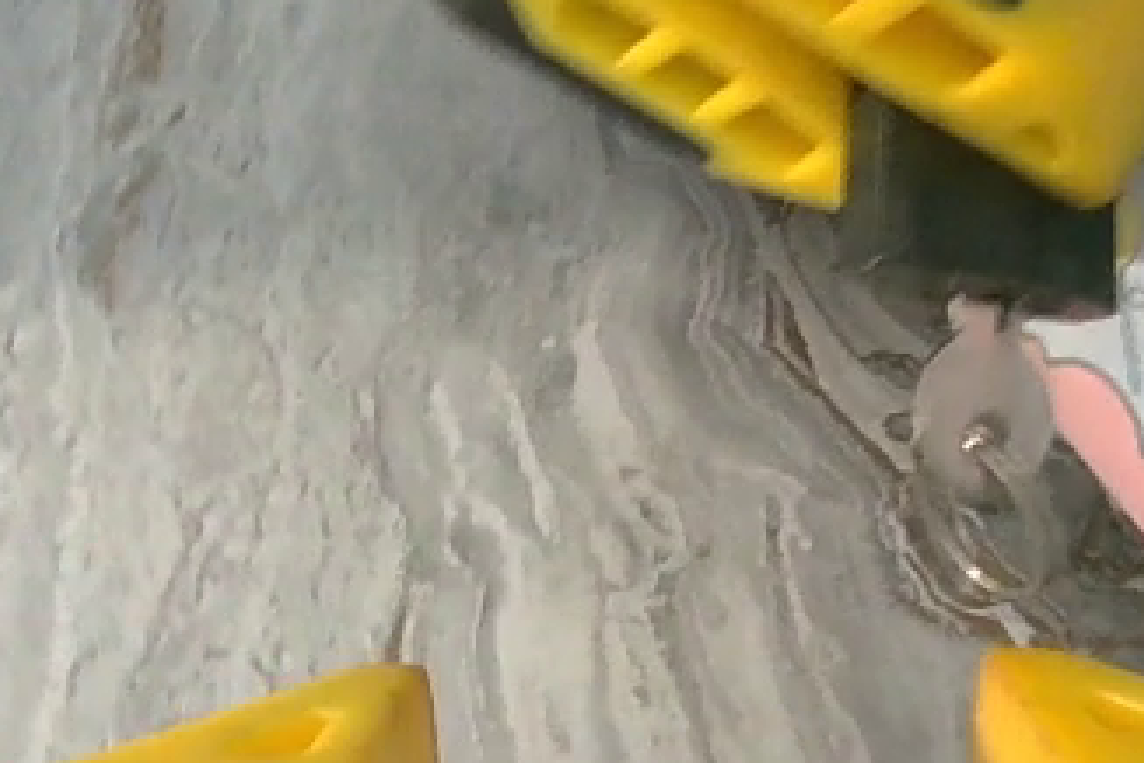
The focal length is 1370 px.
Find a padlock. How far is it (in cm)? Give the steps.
Position in the image: (977, 236)
Edges: (960, 293), (996, 161)
Apparent size = √((996 − 960)² + (293 − 161)²) = 137 px
Actual size ≈ 1.4 cm
Distance from the camera = focal length × actual size ÷ apparent size = 1370 × 1.4 ÷ 137 = 14.0 cm
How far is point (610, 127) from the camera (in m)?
0.255
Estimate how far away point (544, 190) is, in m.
0.245
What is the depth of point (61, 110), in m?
0.256
